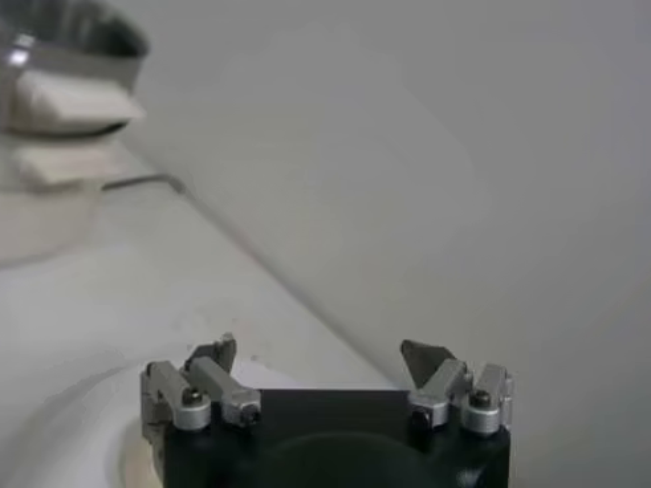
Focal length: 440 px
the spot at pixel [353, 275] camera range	22.8 in
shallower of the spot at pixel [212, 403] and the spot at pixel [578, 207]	the spot at pixel [212, 403]
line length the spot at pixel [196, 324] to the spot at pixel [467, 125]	14.3 in
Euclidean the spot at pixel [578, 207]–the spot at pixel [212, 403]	16.9 in
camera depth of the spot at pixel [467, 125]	19.0 in
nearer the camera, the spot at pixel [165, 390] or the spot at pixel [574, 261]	the spot at pixel [165, 390]
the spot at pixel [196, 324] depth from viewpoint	18.5 in
